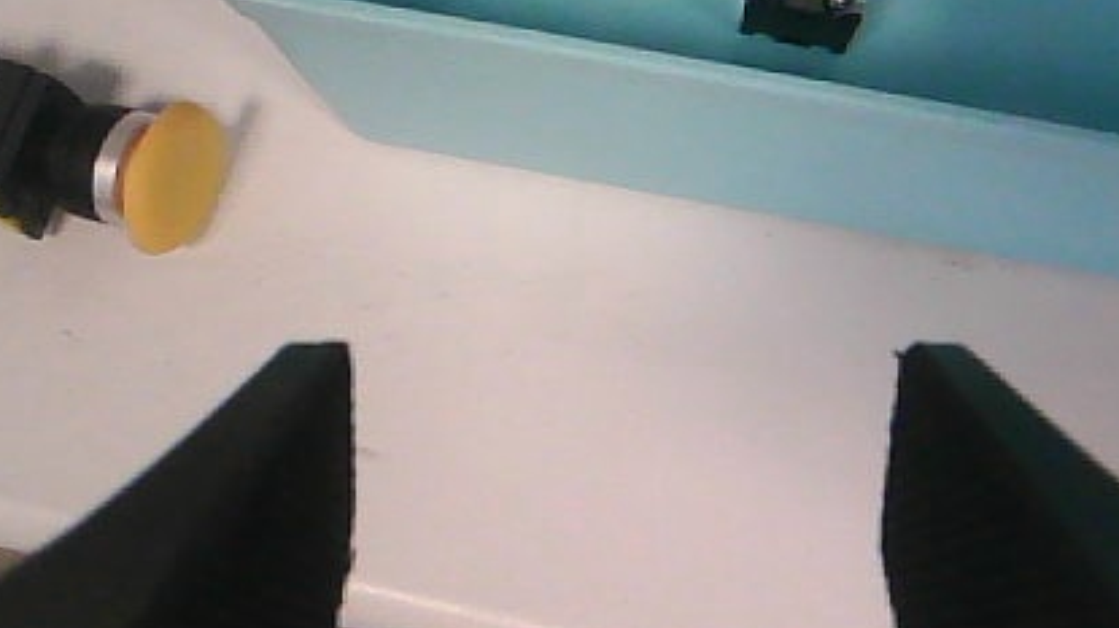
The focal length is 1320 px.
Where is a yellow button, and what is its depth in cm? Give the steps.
Position in the image: (176, 165)
Edges: (146, 252), (195, 106)
Size in pixels = √((195 − 146)² + (252 − 106)²) = 154 px
Actual size ≈ 3.9 cm
Distance = focal length × actual size / size in pixels = 1320 × 3.9 / 154 = 33.4 cm
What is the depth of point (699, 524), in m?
0.334
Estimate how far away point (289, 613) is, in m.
0.096
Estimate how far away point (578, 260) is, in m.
0.356
